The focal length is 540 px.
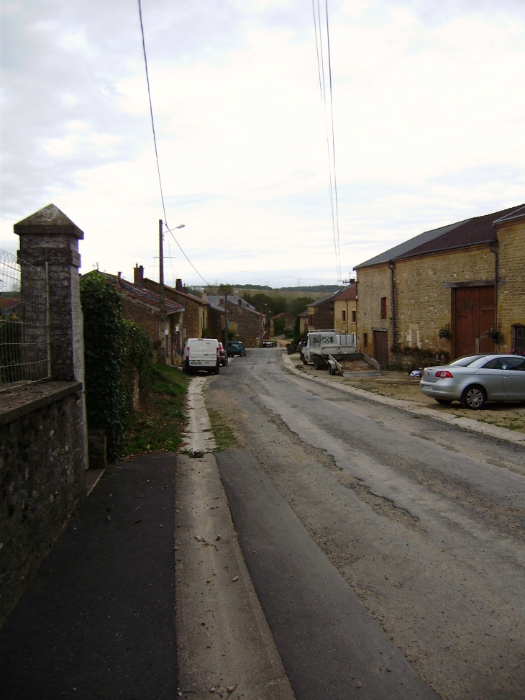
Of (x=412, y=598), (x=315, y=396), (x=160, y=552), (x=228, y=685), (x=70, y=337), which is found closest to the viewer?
(x=228, y=685)

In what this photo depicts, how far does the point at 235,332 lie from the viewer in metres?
78.9

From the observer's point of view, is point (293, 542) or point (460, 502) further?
point (460, 502)

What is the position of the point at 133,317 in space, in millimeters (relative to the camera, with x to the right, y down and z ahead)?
(-7137, -1789, 29703)

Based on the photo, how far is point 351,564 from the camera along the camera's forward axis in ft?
15.1

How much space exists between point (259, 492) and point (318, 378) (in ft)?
63.2

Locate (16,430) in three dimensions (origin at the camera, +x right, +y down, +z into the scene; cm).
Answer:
(-183, 60, 399)

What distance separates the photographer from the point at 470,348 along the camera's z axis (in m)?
23.3

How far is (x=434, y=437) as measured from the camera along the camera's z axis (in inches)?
397

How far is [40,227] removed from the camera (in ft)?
19.5

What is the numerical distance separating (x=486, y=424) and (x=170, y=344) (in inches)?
958

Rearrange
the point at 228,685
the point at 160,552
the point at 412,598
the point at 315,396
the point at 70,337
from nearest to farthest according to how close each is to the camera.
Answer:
the point at 228,685 → the point at 412,598 → the point at 160,552 → the point at 70,337 → the point at 315,396

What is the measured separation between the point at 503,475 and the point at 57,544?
18.6 feet

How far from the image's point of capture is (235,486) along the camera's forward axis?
279 inches

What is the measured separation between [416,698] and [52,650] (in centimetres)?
218

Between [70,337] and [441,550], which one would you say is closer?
[441,550]

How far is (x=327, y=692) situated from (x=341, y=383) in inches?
791

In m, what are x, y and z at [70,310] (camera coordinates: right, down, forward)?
(-2.18, -0.45, 6.09)

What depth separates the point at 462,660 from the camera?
3.23 meters

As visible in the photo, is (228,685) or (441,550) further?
(441,550)

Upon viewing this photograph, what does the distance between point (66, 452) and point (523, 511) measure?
16.0 ft

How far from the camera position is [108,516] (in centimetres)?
559

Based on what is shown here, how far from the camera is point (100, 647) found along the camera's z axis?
3361 millimetres
